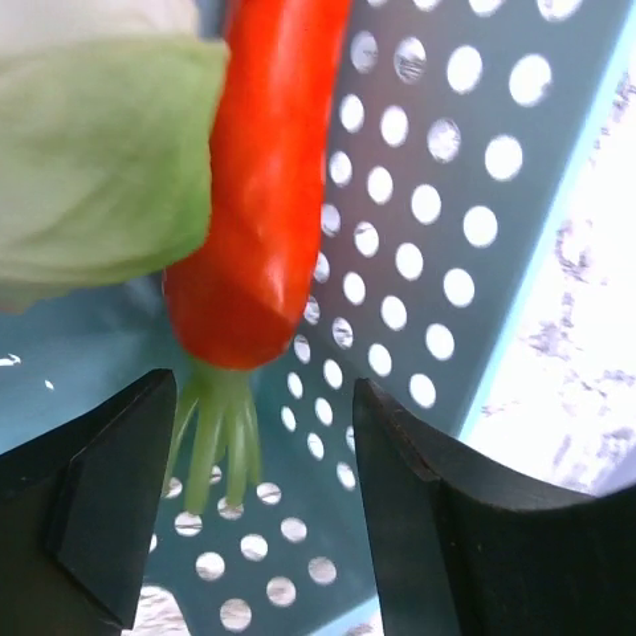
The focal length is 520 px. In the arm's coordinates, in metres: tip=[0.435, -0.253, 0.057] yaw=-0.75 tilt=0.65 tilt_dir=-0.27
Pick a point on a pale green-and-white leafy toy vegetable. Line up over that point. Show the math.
Pale green-and-white leafy toy vegetable: pixel (32, 162)
Going straight down, the gripper lands at: (200, 329)
Gap right in the picture ≈ -0.045 m
Gap up in the picture ≈ 0.075 m
Picture right, in the arm's axes = (cos(yaw), sin(yaw)) = (cos(-0.75), sin(-0.75)) = (0.732, -0.682)
Picture up, in the arm's axes = (-sin(yaw), cos(yaw)) = (0.682, 0.732)
Move = gap right × picture right + gap up × picture up = -0.045 × (0.732, -0.682) + 0.075 × (0.682, 0.732) = (0.018, 0.086) m
Target = tip + move = (0.435, -0.253) + (0.018, 0.086) = (0.453, -0.167) m
Length of the move = √(0.018² + 0.086²) = 0.088 m
Lined up before the move (within 0.02 m)? 0.088 ≥ 0.02, so no
